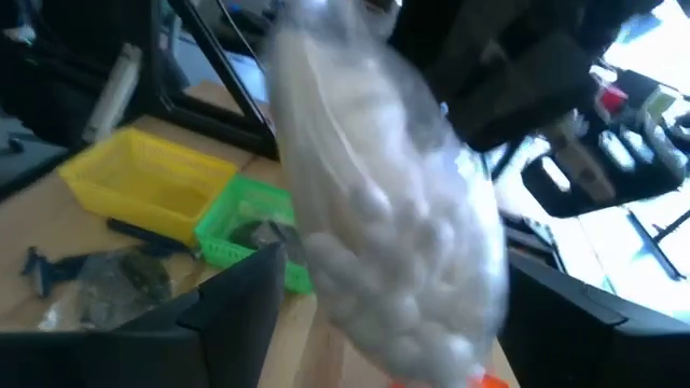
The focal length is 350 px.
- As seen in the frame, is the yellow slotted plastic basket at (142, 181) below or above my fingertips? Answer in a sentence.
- In the frame, the yellow slotted plastic basket at (142, 181) is above the fingertips.
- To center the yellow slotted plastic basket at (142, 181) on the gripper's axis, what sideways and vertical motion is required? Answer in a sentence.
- Move the gripper 11.3 inches left and 3.5 inches down.
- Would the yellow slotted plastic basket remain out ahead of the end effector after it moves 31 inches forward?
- no
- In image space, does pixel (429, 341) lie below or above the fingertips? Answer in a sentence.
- Pixel (429, 341) appears below the fingertips in the shot.
